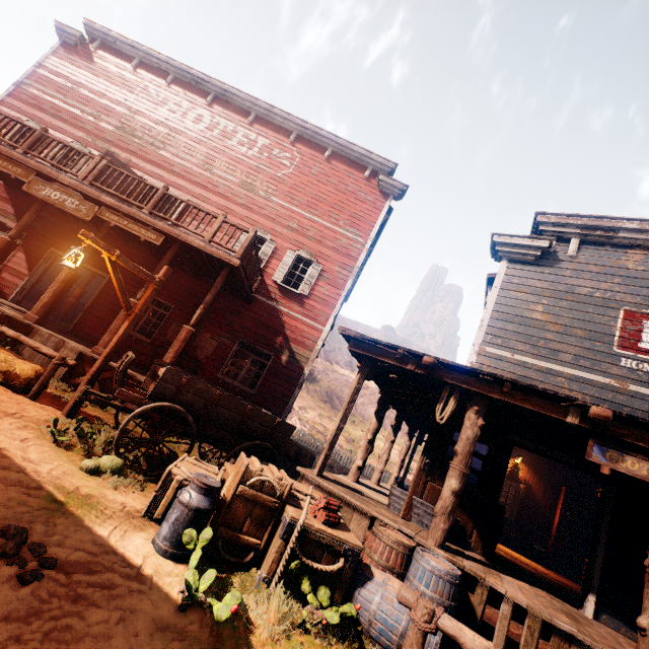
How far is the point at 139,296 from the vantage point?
29.1 feet

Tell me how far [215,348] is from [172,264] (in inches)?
138

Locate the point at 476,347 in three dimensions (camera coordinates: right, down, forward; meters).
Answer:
(3.59, 0.54, 7.68)

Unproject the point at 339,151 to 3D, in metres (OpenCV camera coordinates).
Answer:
(0.64, -7.47, 14.02)

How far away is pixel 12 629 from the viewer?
6.44ft

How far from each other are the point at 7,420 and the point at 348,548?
513 cm

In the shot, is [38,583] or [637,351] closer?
[38,583]

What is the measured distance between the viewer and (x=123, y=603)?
2521 millimetres

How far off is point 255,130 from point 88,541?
15.1 metres

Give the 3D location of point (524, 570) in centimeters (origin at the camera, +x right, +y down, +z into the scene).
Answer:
(445, 546, 721)

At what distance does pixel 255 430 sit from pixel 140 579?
3.25m

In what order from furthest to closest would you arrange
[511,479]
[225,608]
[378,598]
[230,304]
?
[511,479] > [230,304] > [378,598] > [225,608]

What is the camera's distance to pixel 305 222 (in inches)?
514

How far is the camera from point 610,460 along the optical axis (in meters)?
4.45

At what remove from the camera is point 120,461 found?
4570 millimetres

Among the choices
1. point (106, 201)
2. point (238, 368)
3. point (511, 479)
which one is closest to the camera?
point (106, 201)

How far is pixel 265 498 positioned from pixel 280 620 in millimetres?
1125

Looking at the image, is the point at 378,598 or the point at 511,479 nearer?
the point at 378,598

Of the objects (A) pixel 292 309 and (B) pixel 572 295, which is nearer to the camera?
(B) pixel 572 295

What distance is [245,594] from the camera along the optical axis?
3289mm

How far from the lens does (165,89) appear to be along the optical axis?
554 inches

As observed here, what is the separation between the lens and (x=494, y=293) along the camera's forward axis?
8102 millimetres

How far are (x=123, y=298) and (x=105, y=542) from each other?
15.2 ft
